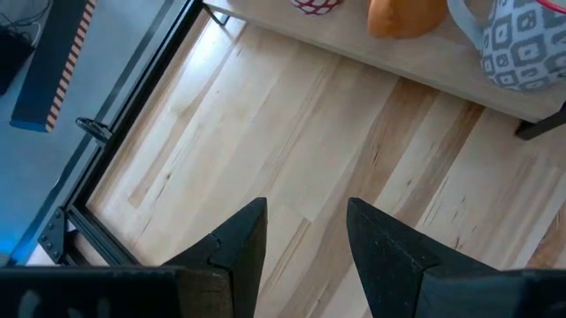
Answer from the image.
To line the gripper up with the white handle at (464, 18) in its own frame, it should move 12.2 centimeters to the right and 8.3 centimeters up.
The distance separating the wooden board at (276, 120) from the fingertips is 25.7 centimeters.
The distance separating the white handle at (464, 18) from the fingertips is 20.0 centimeters.
